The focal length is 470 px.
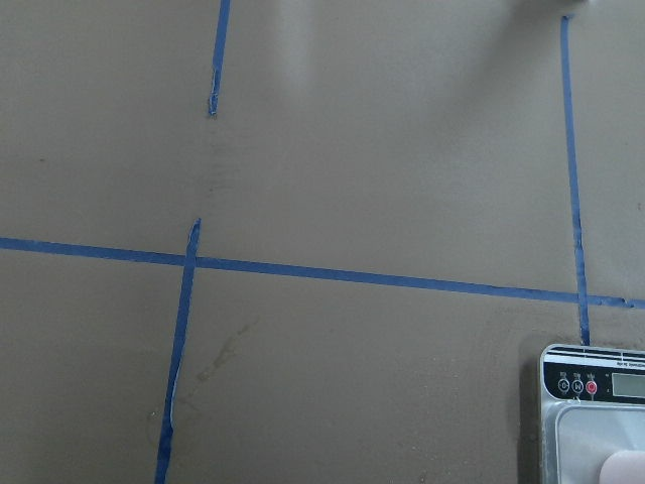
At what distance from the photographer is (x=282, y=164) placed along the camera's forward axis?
46.9cm

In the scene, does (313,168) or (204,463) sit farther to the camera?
(313,168)

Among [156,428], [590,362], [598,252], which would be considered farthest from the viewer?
[598,252]

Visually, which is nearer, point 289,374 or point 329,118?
point 289,374

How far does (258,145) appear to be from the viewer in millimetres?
469

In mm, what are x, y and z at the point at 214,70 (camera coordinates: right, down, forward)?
(-111, -179, 479)

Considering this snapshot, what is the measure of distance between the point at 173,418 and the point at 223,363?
2.39 inches

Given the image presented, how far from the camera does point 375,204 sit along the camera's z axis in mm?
476

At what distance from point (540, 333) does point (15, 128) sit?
21.45 inches

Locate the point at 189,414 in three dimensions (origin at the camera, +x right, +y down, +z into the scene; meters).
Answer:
(-0.115, 0.147, 0.404)

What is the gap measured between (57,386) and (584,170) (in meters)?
0.570

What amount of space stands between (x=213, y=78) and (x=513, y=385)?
0.429 m

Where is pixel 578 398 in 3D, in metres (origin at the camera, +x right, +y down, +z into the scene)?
(0.244, 0.147, 0.445)

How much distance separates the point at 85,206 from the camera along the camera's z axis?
0.428 metres

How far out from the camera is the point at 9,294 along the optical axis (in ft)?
1.316

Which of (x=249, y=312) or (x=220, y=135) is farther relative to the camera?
(x=220, y=135)

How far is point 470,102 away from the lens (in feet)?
1.711

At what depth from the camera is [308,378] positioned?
0.428m

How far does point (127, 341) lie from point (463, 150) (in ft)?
1.261

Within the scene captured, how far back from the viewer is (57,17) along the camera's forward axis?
46.3cm

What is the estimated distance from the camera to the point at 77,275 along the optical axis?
41.4cm

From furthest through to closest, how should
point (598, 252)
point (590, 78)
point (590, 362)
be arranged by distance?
point (590, 78) → point (598, 252) → point (590, 362)

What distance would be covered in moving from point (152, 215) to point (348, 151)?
202mm
